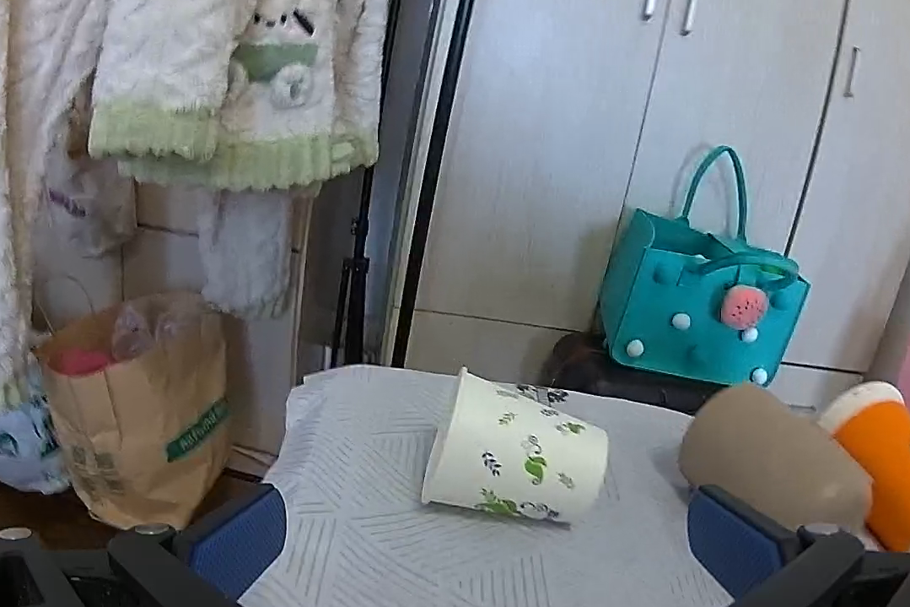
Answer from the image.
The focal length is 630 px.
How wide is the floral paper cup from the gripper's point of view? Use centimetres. 8.3 cm.
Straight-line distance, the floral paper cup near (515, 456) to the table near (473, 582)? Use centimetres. 6.1 cm.
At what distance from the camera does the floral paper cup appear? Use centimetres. 28.3 cm.
